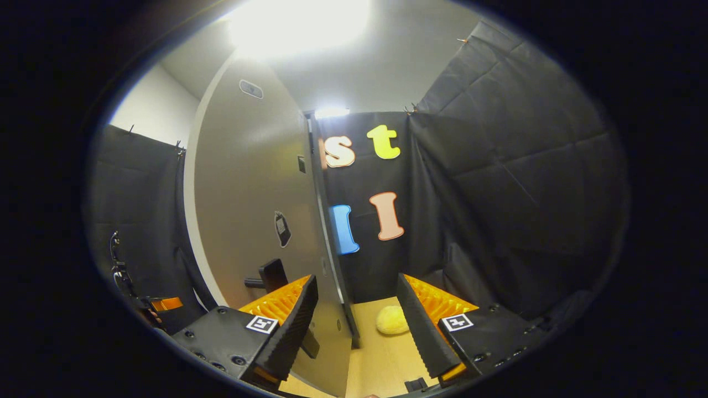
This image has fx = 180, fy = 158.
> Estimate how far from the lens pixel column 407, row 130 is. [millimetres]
1206 mm
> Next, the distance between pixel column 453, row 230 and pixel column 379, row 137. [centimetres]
84.3 cm
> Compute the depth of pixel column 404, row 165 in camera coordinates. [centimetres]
114.9 cm
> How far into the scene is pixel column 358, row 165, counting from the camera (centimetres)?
106.5 cm
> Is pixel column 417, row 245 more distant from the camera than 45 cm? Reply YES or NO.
YES
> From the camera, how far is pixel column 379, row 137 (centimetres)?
113.9 cm
